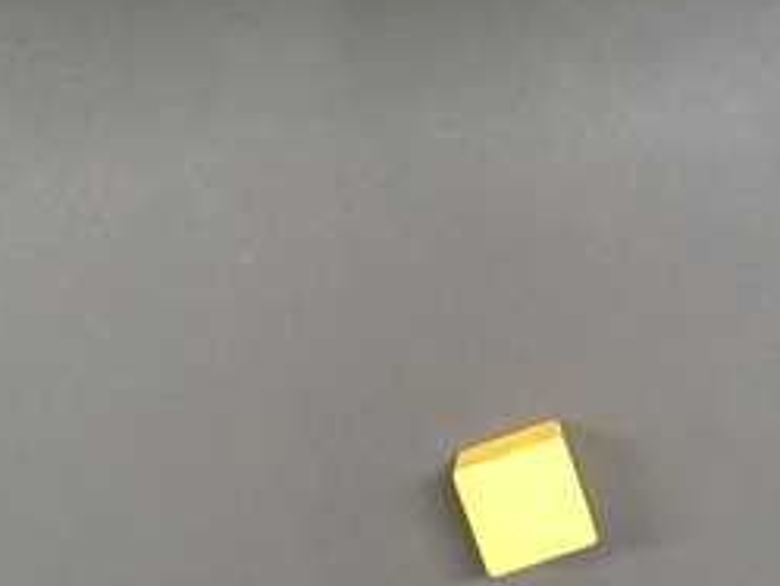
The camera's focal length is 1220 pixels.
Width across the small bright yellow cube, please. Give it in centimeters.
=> 5.0 cm
